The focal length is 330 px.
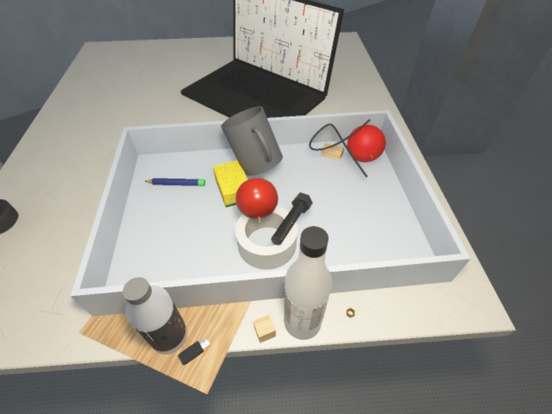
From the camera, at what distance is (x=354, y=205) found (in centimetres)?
68.0

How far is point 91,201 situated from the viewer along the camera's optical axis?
697mm

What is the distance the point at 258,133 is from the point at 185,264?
270 millimetres

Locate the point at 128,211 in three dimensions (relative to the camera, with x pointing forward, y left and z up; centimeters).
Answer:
(67.4, 29.9, -1.0)

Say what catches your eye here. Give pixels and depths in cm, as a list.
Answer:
- block (333,152): 75.7 cm
- sponge (228,180): 67.3 cm
- bolt (291,216): 57.6 cm
- mug (250,141): 64.0 cm

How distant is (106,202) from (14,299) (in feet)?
0.705

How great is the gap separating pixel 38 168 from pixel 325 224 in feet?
2.170

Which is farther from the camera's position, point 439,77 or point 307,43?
point 439,77

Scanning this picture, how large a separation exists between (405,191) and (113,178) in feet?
1.918

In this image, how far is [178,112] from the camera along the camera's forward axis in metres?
0.902

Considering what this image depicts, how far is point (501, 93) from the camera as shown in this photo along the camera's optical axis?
1.837 m

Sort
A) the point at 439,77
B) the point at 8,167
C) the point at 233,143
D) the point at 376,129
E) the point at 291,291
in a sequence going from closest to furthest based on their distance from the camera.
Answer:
the point at 291,291 < the point at 233,143 < the point at 376,129 < the point at 8,167 < the point at 439,77

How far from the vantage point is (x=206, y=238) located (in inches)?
24.82

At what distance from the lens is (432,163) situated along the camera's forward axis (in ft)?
6.937

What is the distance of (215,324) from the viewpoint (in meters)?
0.527

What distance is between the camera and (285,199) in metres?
0.692

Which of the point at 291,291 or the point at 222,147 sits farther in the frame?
the point at 222,147

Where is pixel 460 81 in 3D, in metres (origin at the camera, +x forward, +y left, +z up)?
(1.762, -0.973, 0.663)
